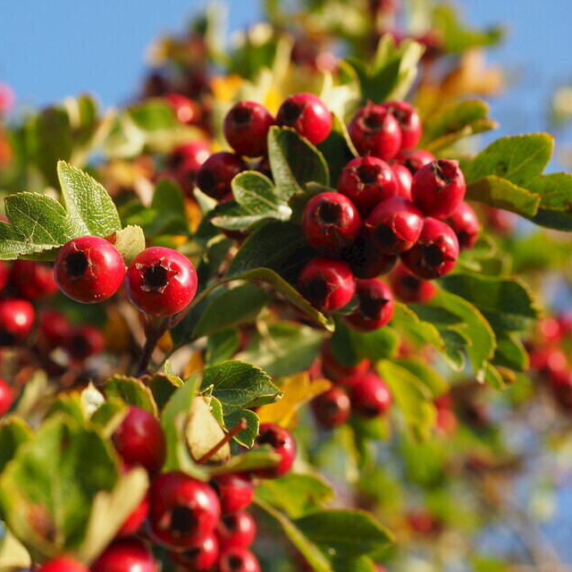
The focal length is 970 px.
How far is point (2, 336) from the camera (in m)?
0.17
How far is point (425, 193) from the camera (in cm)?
15.0
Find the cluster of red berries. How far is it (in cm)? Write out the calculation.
Position in the image: (141, 278)
Opposite edges: (54, 264), (196, 287)
Span in pixels = sqrt((196 - 54)^2 + (287 - 264)^2) = 144 px
True span: about 2.0 cm
Depth = focal length * true span / span in pixels = 970 * 2.0 / 144 = 13.5 cm
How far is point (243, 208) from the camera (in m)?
0.15
